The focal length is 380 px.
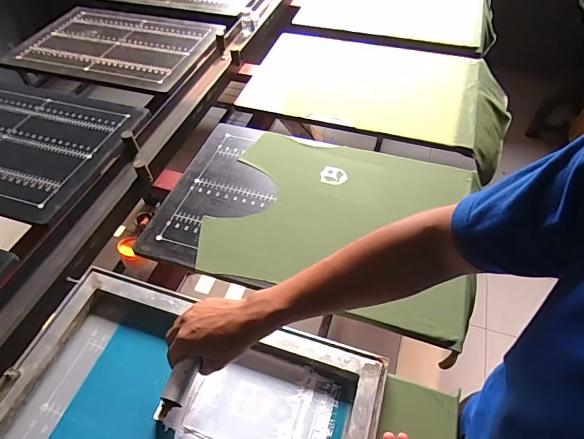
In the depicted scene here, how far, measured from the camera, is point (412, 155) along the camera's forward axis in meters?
0.949

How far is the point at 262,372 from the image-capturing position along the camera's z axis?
0.575 m

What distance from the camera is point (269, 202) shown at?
0.803 m

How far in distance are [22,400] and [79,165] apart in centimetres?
54.3

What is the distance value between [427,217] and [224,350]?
0.928ft

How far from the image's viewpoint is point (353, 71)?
4.630ft

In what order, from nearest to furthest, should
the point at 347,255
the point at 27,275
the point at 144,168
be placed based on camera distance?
the point at 347,255
the point at 27,275
the point at 144,168

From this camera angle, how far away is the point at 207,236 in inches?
29.42

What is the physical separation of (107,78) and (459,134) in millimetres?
1000

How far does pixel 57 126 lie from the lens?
999 millimetres

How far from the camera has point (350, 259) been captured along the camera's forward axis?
0.436 metres

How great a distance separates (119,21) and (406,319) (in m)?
1.423

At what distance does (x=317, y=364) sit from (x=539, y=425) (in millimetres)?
329

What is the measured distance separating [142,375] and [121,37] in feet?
3.905

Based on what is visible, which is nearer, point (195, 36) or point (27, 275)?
point (27, 275)

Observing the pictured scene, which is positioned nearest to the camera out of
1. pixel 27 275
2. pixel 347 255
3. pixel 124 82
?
pixel 347 255

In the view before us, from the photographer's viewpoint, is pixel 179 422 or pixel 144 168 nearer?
pixel 179 422

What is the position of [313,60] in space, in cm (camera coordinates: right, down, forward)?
(8.1, -58.2, 141.0)

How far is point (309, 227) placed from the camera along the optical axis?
78.4 centimetres

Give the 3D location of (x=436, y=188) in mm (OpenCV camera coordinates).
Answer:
(309, -66, 822)

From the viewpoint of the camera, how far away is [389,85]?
1.422 metres

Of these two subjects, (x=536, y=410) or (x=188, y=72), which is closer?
(x=536, y=410)

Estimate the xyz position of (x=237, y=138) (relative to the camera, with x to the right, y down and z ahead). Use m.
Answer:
(-0.131, -0.197, 0.933)
